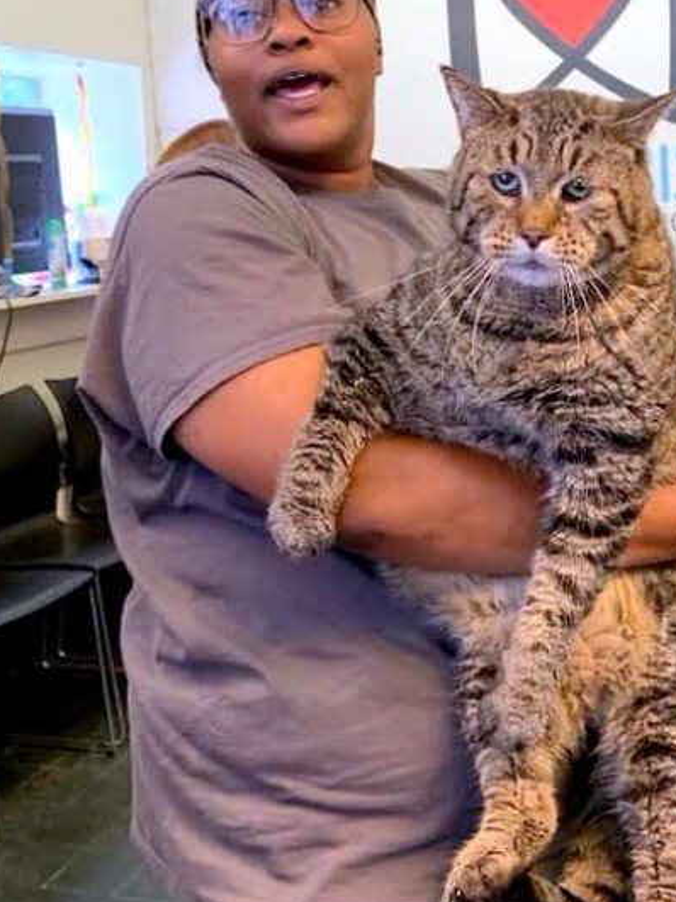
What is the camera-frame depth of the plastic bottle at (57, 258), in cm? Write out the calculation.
Edge pixels: (57, 217), (59, 289)
Actual span across the line of sight ≈ 24.4 cm
Span in pixels = √((59 − 57)² + (289 − 217)²) = 72 px
Focal length ≈ 1230 px
Depth = focal length × actual span ÷ span in pixels = 1230 × 24.4 ÷ 72 = 416.8 cm
